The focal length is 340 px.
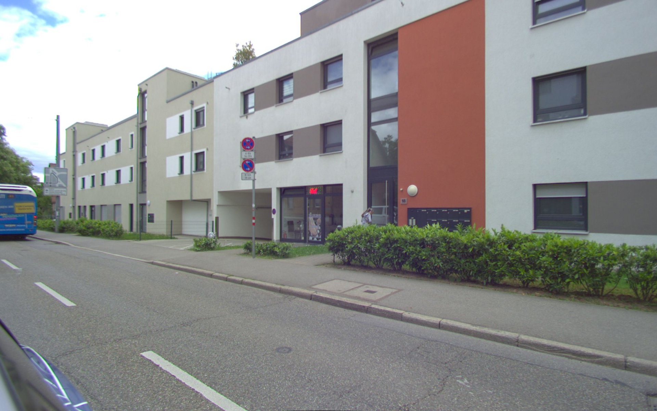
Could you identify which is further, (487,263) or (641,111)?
(641,111)

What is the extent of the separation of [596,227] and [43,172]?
33.4 metres

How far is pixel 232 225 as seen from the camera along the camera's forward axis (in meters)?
21.7

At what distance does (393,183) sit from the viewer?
1320 centimetres

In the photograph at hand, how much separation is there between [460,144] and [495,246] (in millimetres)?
5659

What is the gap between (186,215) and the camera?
85.5 ft

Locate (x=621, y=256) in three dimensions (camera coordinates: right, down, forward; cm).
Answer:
(460, 77, 526)

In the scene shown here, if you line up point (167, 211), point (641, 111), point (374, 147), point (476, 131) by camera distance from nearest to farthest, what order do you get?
point (641, 111), point (476, 131), point (374, 147), point (167, 211)

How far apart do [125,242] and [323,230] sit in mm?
10427

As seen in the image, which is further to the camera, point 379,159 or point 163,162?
point 163,162

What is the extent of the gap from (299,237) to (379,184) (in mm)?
5425

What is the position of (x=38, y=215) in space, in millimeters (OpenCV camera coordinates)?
(-17034, 626, 20417)

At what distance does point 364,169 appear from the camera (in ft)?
45.5

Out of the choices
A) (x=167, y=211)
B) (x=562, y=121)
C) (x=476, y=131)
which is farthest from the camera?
(x=167, y=211)

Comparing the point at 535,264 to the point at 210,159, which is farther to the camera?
the point at 210,159

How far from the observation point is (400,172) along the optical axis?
12.7m

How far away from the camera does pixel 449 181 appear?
453 inches

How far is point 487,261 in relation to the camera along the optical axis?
653 centimetres

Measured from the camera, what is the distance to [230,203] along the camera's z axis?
2147 centimetres

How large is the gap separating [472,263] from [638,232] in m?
5.17

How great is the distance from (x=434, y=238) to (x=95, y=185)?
40.1 m

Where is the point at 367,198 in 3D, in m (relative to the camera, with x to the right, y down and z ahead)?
(1.80, -0.21, 13.96)

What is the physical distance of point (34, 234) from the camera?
2027 centimetres
